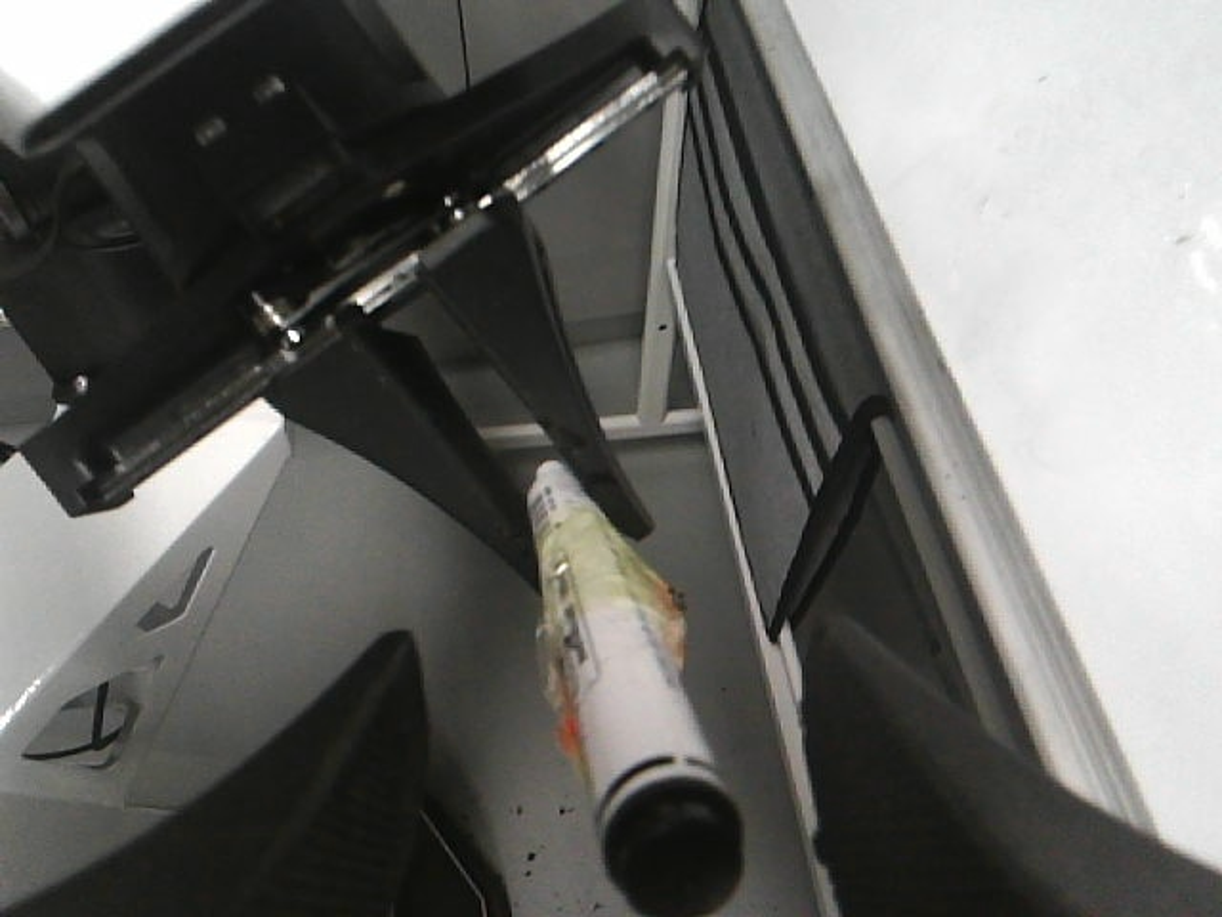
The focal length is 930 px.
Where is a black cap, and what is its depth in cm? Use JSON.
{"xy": [669, 841], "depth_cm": 8.4}
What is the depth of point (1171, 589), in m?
0.241
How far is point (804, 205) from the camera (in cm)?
42.0
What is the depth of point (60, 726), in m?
0.466
